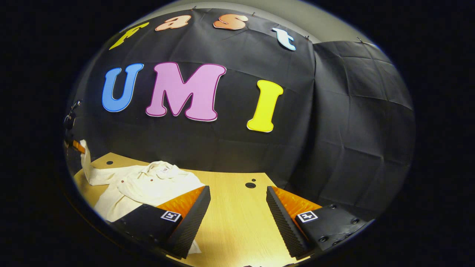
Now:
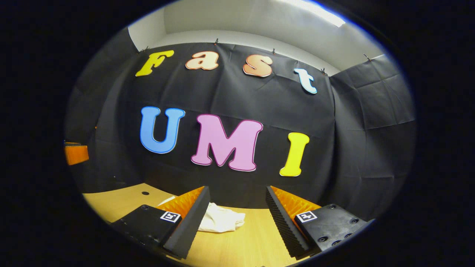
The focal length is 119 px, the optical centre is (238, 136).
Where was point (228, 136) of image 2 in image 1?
[184, 81]
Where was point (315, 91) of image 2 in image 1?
[294, 48]
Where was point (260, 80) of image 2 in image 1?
[230, 32]
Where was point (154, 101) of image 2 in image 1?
[118, 64]
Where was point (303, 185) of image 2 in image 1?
[276, 145]
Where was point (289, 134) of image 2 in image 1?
[259, 81]
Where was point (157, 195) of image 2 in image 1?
[120, 163]
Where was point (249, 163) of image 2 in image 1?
[209, 111]
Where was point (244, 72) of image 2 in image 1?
[214, 26]
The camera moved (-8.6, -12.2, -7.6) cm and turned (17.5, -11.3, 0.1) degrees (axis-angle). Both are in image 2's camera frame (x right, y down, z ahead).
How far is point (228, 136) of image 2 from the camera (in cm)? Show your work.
In image 1: (184, 81)
Lens distortion: too large to triangulate
Estimated depth ~ 62.3 cm
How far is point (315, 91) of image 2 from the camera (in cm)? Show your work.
In image 1: (294, 48)
Lens distortion: too large to triangulate
Estimated depth ~ 72.0 cm
